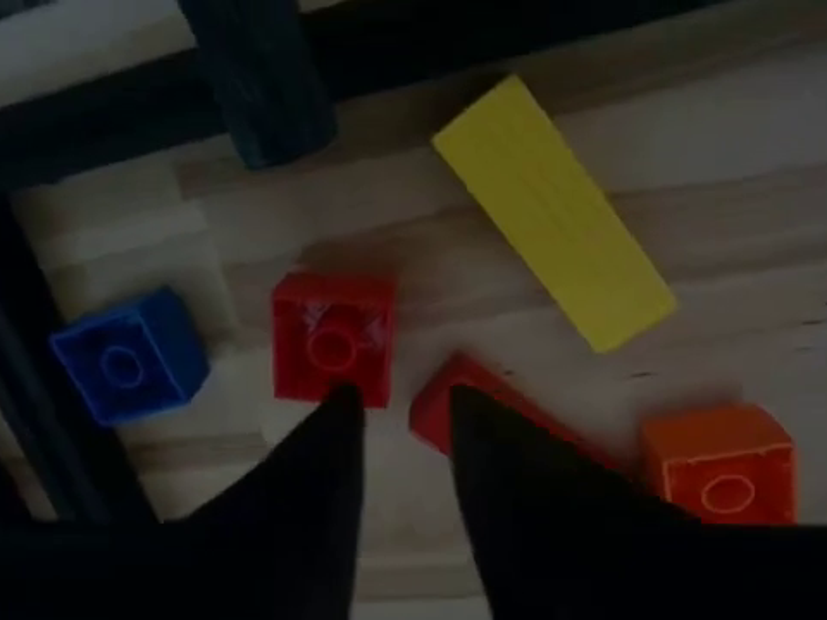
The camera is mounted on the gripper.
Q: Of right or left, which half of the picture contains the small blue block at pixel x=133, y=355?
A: left
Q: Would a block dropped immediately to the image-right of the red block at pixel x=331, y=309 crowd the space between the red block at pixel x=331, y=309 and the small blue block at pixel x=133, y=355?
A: no
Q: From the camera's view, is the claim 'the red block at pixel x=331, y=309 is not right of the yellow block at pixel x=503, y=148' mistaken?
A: no
